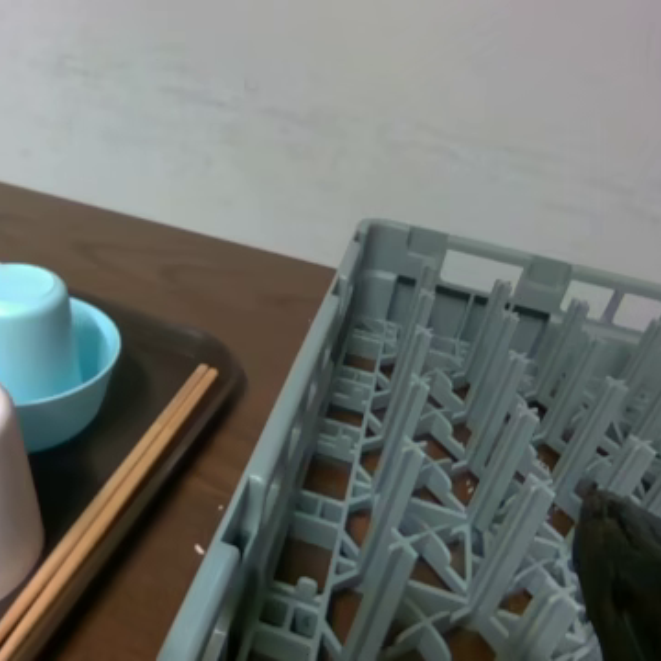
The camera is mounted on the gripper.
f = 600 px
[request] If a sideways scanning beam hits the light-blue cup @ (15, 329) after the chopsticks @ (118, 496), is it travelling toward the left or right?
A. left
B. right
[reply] A
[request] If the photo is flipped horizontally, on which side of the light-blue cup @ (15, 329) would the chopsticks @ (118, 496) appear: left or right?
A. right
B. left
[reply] B
